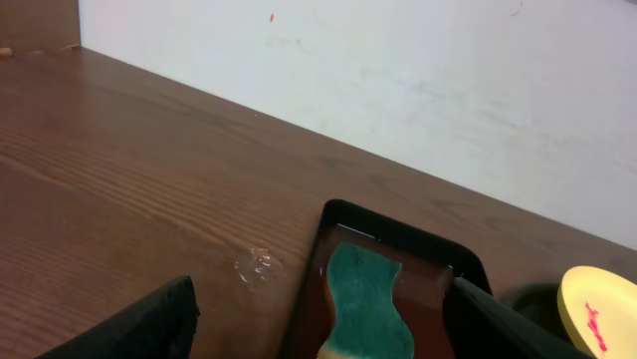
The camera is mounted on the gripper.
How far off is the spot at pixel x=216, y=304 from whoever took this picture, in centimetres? 26.3 centimetres, roughly.
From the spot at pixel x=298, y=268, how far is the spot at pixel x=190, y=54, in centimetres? Around 44.4 centimetres.
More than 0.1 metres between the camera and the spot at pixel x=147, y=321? no
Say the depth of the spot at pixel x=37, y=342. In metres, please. 0.203 metres, roughly.
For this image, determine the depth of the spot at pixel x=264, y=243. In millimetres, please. It's about 335 millimetres away.
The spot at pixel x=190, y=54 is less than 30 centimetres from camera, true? no
